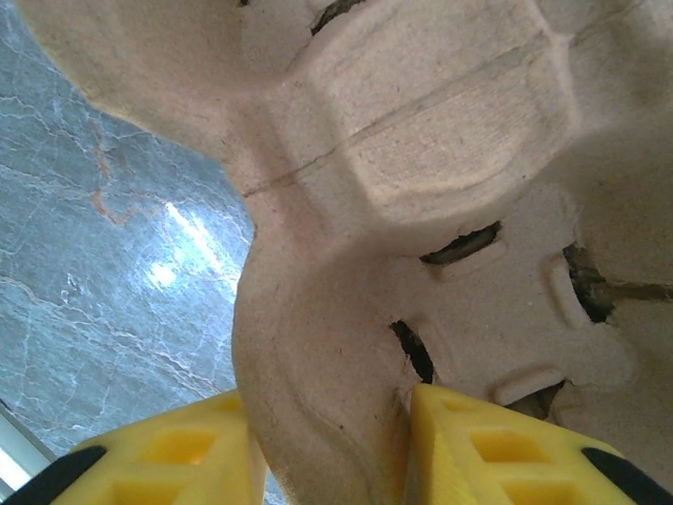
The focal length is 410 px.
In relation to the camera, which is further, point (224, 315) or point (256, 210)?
point (224, 315)

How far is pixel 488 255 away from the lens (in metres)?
0.098

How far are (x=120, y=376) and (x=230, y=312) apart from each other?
0.163 feet

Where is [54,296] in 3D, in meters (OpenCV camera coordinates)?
(-0.101, 0.017, 0.144)

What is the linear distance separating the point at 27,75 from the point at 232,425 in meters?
0.129

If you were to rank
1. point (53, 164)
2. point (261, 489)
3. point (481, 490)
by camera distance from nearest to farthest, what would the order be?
point (481, 490), point (261, 489), point (53, 164)

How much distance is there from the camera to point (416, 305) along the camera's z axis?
0.099 meters

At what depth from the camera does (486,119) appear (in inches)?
2.54

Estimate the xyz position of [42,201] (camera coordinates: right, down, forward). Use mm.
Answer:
(-100, -16, 136)

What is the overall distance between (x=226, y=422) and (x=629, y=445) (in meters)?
0.091

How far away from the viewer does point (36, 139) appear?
0.132m

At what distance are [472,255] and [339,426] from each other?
1.97 inches

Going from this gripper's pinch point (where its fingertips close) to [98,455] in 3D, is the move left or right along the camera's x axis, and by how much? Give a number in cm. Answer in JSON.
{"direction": "left", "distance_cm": 3.7}

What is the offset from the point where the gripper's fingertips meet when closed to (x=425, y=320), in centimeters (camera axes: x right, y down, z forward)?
(2.0, -1.8, 0.8)

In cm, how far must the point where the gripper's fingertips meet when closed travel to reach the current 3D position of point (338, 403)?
1.9

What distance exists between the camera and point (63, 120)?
0.130 metres

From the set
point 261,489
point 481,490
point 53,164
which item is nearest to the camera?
point 481,490

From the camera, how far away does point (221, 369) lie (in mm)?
148

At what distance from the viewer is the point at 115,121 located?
130mm

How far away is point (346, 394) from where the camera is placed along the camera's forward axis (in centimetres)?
7.8

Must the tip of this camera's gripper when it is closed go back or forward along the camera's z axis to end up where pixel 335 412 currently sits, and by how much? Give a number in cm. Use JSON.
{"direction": "back", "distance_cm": 1.9}

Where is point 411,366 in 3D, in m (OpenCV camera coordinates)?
(0.017, 0.029, 0.100)

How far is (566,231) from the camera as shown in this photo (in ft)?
0.323

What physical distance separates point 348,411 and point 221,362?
84mm

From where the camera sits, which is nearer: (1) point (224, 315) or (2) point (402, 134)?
(2) point (402, 134)

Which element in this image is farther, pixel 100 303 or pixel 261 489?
pixel 100 303

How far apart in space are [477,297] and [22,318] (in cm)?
15.5
